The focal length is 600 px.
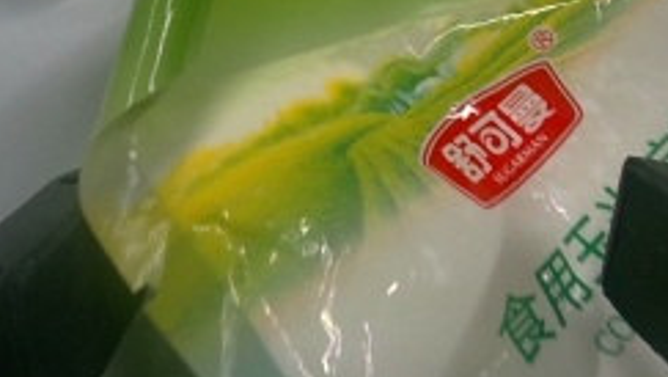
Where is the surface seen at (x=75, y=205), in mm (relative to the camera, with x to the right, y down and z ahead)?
(-36, 2, 81)

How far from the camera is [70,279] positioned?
0.245 ft

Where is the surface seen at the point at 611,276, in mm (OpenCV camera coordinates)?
(45, 14, 95)

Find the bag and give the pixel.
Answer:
(465, 221)

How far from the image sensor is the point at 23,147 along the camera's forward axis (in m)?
0.11

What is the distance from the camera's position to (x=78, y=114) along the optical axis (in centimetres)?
11.7

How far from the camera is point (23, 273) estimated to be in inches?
2.60

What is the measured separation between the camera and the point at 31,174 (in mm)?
108

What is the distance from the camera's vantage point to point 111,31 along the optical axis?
0.13 m

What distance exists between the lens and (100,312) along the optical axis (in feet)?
0.27

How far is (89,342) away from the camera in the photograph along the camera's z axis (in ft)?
0.26
